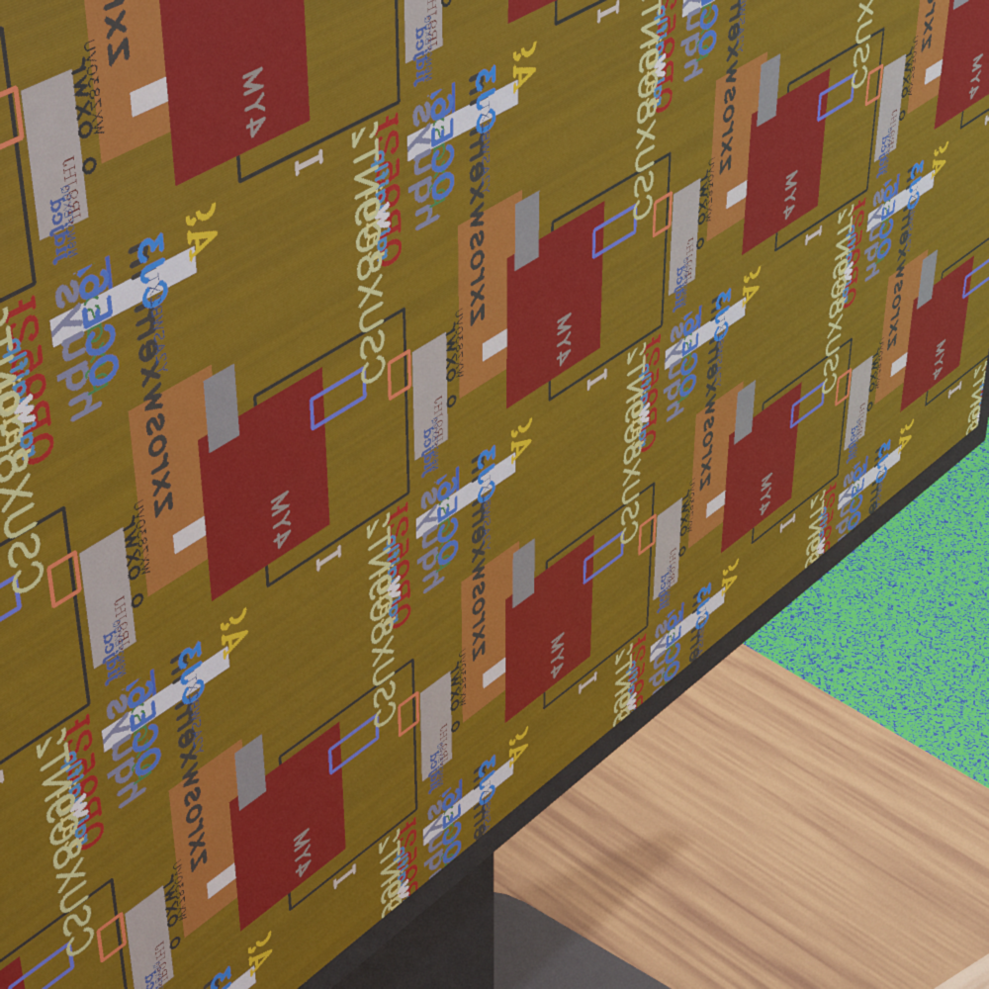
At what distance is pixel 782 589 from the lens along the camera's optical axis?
75.4cm

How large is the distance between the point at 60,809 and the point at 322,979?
0.14 m

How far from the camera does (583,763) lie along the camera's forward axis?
27.12 inches

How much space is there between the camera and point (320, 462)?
0.53 m

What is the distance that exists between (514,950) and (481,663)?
224 millimetres

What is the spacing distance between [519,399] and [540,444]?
20 mm

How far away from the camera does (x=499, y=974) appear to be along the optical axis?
802 mm

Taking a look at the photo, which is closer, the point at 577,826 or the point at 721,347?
the point at 721,347

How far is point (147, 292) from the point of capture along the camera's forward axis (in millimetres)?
464

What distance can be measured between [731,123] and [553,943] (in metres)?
0.33

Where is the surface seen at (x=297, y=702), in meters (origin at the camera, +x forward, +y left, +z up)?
(0.559, 0.048, -0.050)

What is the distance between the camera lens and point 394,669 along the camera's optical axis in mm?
587

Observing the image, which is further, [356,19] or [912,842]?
[912,842]

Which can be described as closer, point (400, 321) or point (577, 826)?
point (400, 321)

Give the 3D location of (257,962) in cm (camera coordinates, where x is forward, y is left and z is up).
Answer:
(58.8, 6.0, -11.9)

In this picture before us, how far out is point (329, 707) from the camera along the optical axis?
1.872 ft

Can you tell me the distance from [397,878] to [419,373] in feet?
0.51

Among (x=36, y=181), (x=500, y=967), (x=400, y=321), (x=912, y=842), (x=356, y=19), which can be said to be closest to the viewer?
(x=36, y=181)

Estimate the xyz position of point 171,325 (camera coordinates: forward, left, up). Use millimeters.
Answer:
(473, 66, 34)

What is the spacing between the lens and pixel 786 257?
670 millimetres

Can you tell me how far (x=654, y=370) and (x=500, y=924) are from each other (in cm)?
26.8

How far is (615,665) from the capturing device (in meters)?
0.68

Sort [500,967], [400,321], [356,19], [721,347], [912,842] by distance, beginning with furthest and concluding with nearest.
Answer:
[912,842], [500,967], [721,347], [400,321], [356,19]
